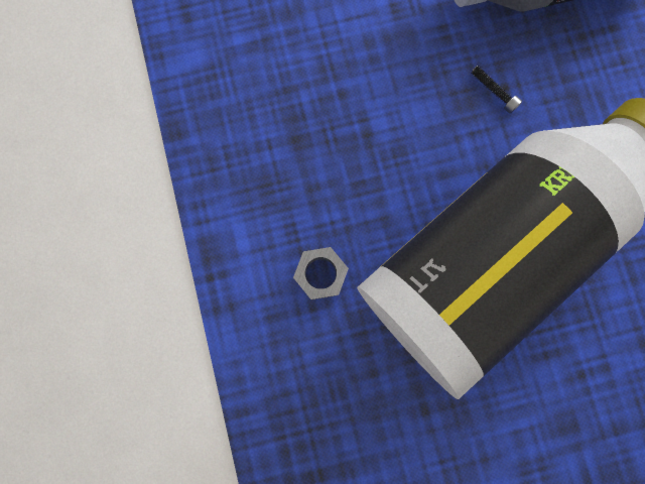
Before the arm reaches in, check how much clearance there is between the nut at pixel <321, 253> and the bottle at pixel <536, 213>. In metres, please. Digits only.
0.011
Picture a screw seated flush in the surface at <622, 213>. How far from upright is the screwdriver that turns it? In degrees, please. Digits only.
29
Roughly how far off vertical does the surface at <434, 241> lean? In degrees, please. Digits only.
37
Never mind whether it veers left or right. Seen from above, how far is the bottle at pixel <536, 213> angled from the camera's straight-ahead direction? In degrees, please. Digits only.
52
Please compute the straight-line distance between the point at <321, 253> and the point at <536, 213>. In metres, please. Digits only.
0.106
